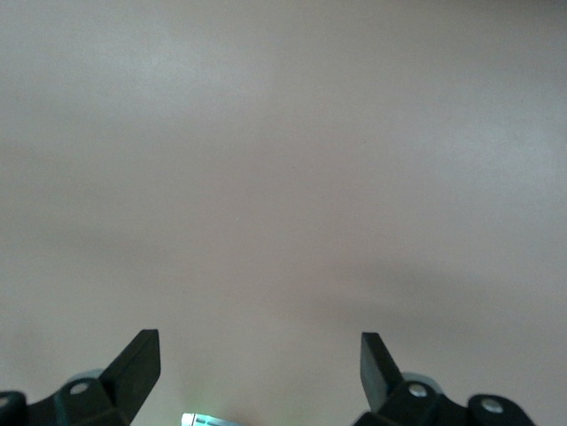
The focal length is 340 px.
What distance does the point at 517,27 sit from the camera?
1.644 feet

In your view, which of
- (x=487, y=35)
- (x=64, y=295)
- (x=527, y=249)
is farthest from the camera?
(x=64, y=295)

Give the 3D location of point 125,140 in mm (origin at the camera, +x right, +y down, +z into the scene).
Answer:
(-262, -120, 557)

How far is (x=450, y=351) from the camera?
59.5cm

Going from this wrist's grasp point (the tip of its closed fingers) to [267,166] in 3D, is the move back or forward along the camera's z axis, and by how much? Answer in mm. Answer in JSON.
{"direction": "forward", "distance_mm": 390}

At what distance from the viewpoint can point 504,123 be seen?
0.526 m

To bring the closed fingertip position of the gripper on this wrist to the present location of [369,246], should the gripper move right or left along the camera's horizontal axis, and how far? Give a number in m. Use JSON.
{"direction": "right", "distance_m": 0.150}

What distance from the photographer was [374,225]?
0.563 meters

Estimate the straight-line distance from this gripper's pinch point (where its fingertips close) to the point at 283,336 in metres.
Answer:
0.469

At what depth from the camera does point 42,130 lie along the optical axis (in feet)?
1.835

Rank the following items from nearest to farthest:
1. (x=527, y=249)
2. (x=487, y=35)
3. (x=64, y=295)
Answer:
(x=487, y=35) < (x=527, y=249) < (x=64, y=295)

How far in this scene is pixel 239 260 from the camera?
58.4 centimetres

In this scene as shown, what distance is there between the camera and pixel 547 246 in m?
0.555

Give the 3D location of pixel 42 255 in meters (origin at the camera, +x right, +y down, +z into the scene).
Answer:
(-0.429, 0.072, 0.598)

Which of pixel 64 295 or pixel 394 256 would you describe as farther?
pixel 64 295

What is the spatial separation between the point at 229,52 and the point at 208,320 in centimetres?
44.8

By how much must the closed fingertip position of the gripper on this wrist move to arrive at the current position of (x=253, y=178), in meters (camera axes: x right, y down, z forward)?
(-0.041, -0.117, 0.395)

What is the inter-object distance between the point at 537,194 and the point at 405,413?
58.6 cm

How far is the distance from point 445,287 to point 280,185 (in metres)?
0.327

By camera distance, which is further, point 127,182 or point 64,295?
point 64,295

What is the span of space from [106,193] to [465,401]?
0.724m

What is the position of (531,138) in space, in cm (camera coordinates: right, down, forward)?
(38.2, -11.7, 52.8)

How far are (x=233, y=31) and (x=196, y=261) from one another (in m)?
0.373

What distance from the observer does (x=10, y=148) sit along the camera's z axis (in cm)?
56.7

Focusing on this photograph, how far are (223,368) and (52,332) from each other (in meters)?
0.322

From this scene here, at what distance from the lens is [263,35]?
519 millimetres
